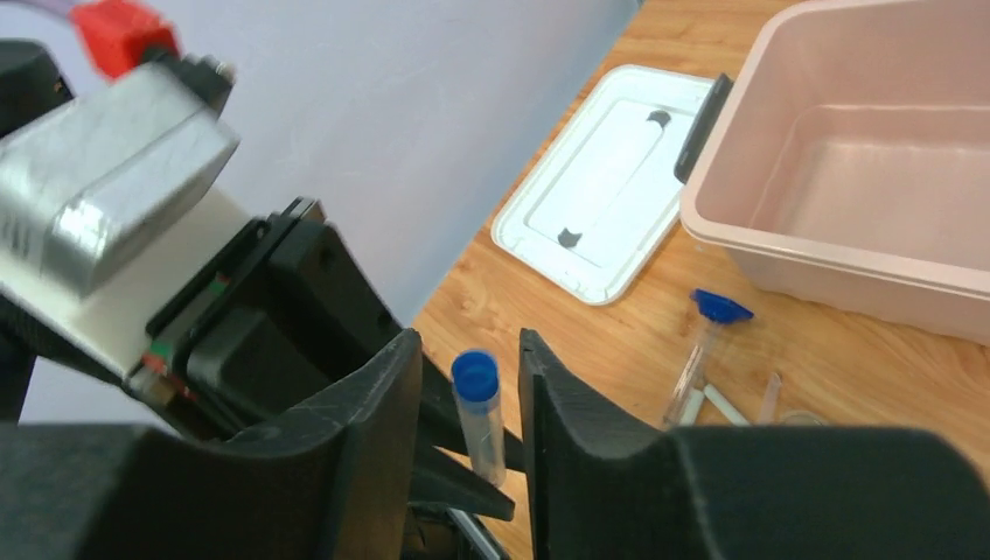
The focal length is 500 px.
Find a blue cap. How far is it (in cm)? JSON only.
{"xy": [475, 368], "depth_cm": 13.6}
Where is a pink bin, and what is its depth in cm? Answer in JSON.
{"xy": [836, 191], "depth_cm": 45.3}
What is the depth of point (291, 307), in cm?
16.1
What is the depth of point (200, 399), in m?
0.142
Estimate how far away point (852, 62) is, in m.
0.407
